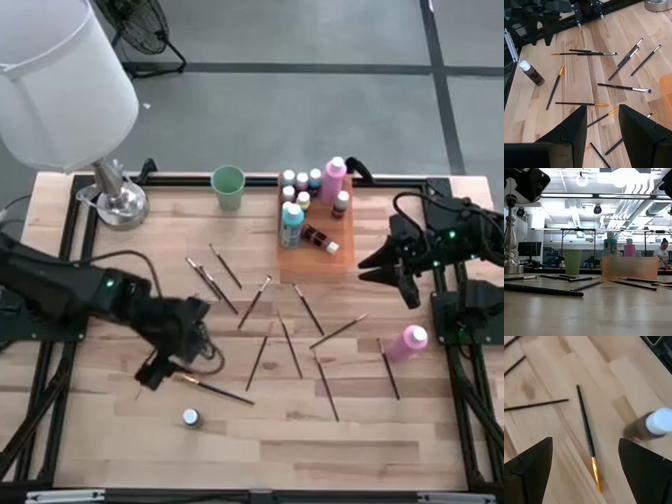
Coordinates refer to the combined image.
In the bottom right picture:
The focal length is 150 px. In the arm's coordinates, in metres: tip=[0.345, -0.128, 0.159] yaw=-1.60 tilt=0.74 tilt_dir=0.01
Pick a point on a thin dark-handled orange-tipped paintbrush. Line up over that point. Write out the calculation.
Thin dark-handled orange-tipped paintbrush: at (588, 436)
Going straight down, the gripper lands at: (583, 467)
Gap right in the picture ≈ 0.011 m
Gap up in the picture ≈ 0.047 m
Picture right, in the arm's axes = (cos(yaw), sin(yaw)) = (cos(-1.60), sin(-1.60)) = (-0.029, -1.000)
Picture up, in the arm's axes = (-sin(yaw), cos(yaw)) = (1.000, -0.029)
Move = gap right × picture right + gap up × picture up = 0.011 × (-0.029, -1.000) + 0.047 × (1.000, -0.029) = (0.047, -0.012) m
Target = tip + move = (0.345, -0.128) + (0.047, -0.012) = (0.392, -0.140) m
Distance to move = √(0.047² + (-0.012)²) = 0.049 m
Lined up before moving (within 0.02 m)? 0.049 ≥ 0.02, so no
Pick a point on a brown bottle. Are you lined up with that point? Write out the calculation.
Brown bottle: at (652, 425)
Going straight down, the gripper lands at: (583, 467)
Gap right in the picture ≈ 0.075 m
Gap up in the picture ≈ 0.034 m
Picture right, in the arm's axes = (cos(yaw), sin(yaw)) = (cos(-1.60), sin(-1.60)) = (-0.029, -1.000)
Picture up, in the arm's axes = (-sin(yaw), cos(yaw)) = (1.000, -0.029)
Move = gap right × picture right + gap up × picture up = 0.075 × (-0.029, -1.000) + 0.034 × (1.000, -0.029) = (0.032, -0.076) m
Target = tip + move = (0.345, -0.128) + (0.032, -0.076) = (0.377, -0.204) m
Distance to move = √(0.032² + (-0.076)²) = 0.082 m
Lined up (within 0.02 m)? 0.082 ≥ 0.02, so no
